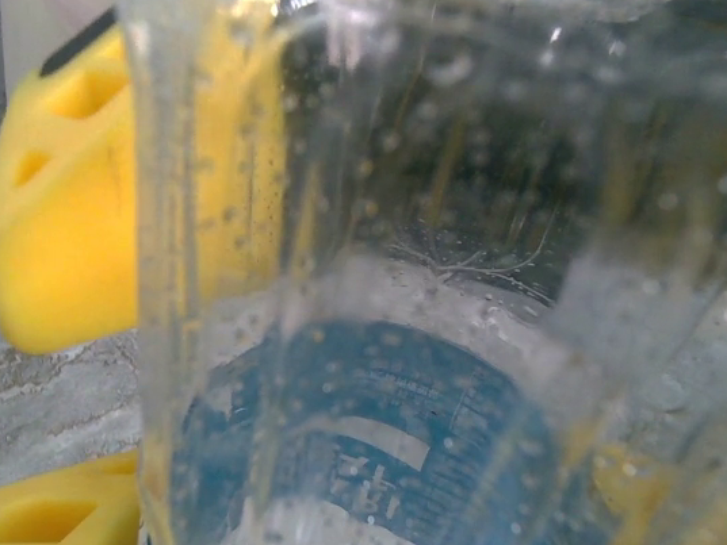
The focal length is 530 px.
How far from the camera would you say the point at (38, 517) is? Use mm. 70
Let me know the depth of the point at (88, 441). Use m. 0.362
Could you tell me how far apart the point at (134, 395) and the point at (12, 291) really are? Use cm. 38.8
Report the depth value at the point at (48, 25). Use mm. 318
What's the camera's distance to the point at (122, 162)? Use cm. 6.0
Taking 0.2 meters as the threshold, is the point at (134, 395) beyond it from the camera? Yes.
